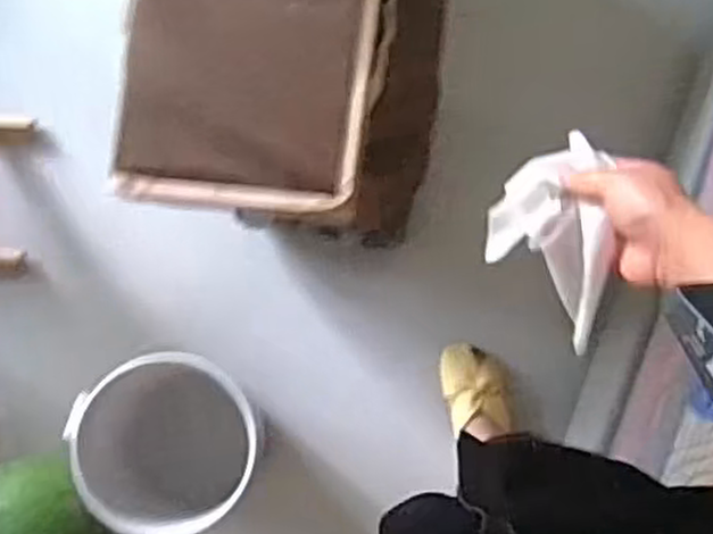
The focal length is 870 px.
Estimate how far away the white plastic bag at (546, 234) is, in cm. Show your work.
Edges: (574, 131), (576, 354)
Real size ≈ 16.3 cm
Size in the image = sqrt((576 - 574)^2 + (354 - 131)^2) = 223 px
Depth = focal length * real size / size in the image = 870 * 16.3 / 223 = 63.6 cm
